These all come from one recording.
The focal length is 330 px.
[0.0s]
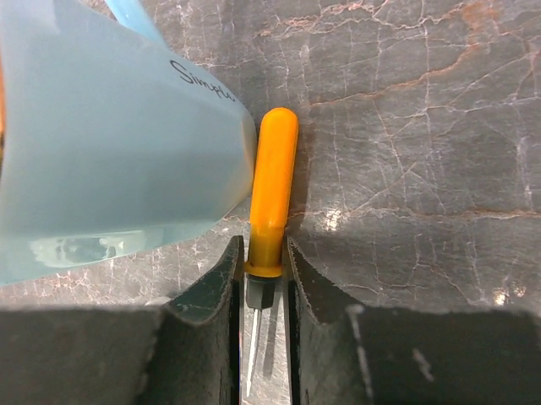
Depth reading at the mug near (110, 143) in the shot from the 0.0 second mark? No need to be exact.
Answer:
77mm.
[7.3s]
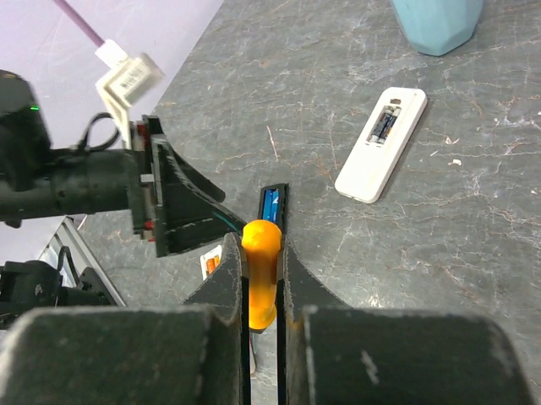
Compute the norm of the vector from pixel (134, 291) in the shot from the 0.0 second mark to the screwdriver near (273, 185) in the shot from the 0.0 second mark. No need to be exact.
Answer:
132mm.
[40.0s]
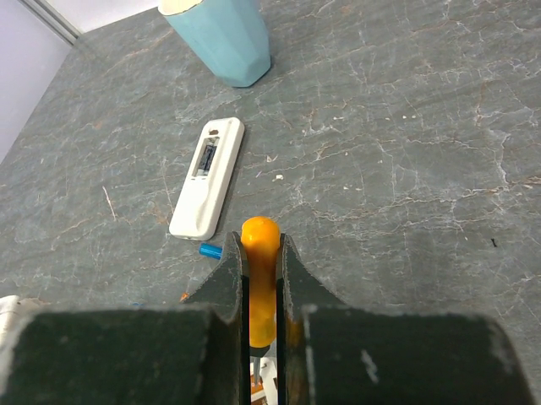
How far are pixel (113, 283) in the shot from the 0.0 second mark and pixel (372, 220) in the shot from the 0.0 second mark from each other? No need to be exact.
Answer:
178mm.
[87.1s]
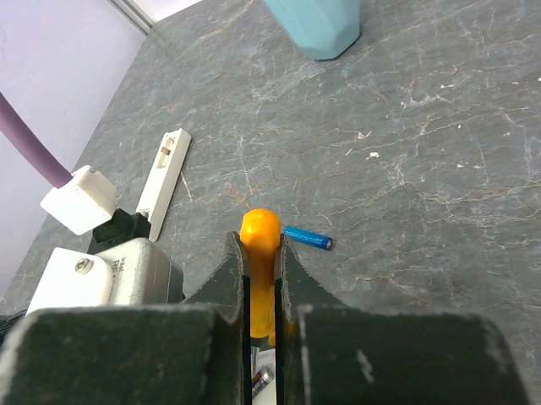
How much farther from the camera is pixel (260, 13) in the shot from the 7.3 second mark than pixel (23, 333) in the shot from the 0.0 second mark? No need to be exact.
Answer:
580mm.
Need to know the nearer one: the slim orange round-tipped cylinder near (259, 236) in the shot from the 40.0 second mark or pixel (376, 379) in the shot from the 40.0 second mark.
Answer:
Pixel (376, 379) in the shot from the 40.0 second mark.
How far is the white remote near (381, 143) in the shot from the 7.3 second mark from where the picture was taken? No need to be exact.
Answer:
338mm.
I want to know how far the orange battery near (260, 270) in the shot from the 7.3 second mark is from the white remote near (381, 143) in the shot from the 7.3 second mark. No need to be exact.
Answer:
256mm.
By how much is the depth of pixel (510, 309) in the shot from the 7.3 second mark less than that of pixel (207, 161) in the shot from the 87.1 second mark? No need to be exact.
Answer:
155mm.
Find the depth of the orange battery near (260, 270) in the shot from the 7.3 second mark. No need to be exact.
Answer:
128mm.
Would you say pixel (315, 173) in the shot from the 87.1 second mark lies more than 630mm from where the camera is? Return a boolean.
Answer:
False
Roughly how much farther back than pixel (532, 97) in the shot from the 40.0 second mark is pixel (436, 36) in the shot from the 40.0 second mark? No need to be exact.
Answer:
60mm.
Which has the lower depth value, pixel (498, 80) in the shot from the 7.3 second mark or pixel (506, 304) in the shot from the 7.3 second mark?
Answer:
Pixel (506, 304) in the shot from the 7.3 second mark.
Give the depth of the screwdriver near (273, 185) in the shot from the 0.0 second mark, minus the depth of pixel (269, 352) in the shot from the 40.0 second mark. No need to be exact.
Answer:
-96mm.
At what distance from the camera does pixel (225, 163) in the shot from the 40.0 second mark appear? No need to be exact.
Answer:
319mm.
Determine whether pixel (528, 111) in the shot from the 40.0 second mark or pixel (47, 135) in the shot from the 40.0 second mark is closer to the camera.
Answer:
Pixel (528, 111) in the shot from the 40.0 second mark.
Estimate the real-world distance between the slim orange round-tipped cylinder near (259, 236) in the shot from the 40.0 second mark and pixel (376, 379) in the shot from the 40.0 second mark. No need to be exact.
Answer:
94mm.
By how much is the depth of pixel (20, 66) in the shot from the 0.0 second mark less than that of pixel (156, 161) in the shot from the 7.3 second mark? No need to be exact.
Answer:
186mm.
